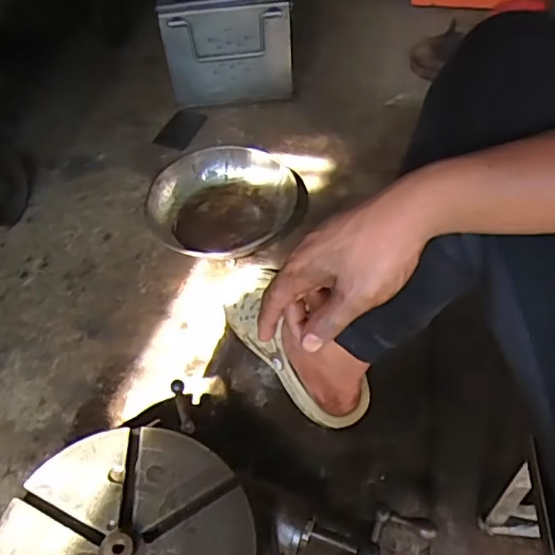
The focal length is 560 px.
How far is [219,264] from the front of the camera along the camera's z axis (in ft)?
3.077

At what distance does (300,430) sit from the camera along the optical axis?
0.738m

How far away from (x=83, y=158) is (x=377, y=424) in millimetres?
855

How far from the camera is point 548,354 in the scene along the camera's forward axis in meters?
0.349

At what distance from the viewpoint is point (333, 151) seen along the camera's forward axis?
3.866 ft

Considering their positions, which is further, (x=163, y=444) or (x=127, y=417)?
(x=127, y=417)

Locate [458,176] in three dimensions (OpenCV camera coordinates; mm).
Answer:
(106, -59, 328)

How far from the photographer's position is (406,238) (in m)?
0.338

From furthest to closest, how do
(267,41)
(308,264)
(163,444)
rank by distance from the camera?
(267,41) → (163,444) → (308,264)

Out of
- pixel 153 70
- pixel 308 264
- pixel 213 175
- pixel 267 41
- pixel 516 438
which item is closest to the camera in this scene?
pixel 308 264

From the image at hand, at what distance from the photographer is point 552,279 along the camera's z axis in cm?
35.2

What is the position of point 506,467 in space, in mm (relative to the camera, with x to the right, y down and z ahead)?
(269, 224, 660)

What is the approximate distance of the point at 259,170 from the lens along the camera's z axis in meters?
1.062

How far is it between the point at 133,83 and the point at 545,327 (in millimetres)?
1407

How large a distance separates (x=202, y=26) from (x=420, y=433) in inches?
36.29

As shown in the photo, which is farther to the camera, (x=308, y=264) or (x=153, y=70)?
(x=153, y=70)

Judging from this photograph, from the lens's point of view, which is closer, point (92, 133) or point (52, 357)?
point (52, 357)

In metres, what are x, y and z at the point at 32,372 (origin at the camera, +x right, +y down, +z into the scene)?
(-0.359, 0.139, 0.822)

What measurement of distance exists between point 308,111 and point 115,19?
691mm

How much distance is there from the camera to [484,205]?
330 mm

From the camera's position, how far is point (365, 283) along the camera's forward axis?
34.7cm

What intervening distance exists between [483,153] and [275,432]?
0.498 meters

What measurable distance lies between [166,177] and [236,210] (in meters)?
0.143
